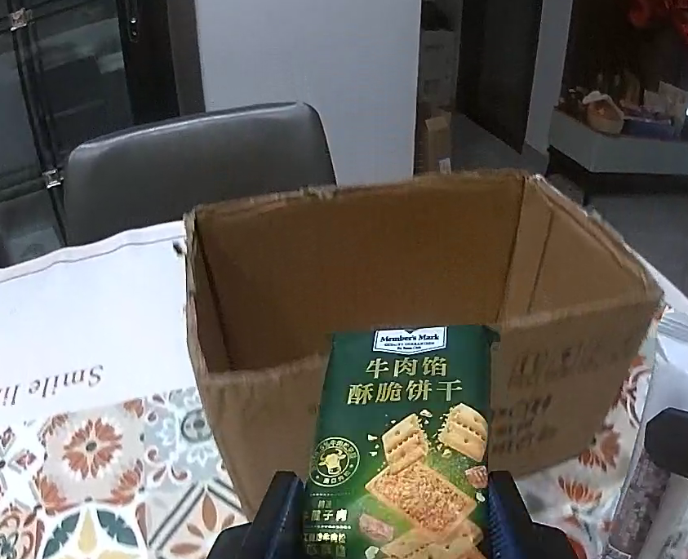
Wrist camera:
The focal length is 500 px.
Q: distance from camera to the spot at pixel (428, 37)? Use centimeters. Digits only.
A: 322.3
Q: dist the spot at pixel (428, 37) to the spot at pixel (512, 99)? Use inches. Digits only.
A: 33.0
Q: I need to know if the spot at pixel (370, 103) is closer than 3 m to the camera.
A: Yep
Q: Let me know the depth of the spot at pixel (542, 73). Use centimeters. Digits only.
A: 245.5
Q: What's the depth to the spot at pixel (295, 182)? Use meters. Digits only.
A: 0.671
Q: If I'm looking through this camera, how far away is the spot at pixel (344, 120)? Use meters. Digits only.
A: 1.390
